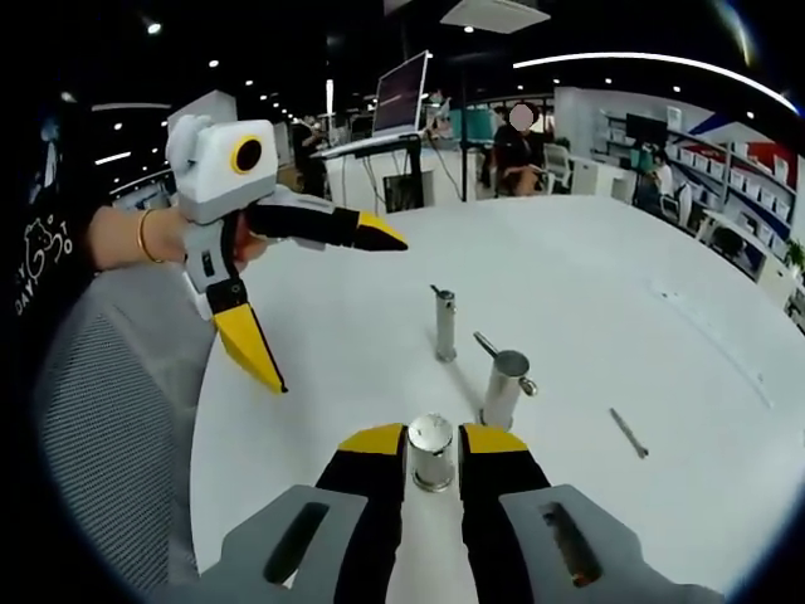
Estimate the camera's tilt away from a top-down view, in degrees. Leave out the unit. 55
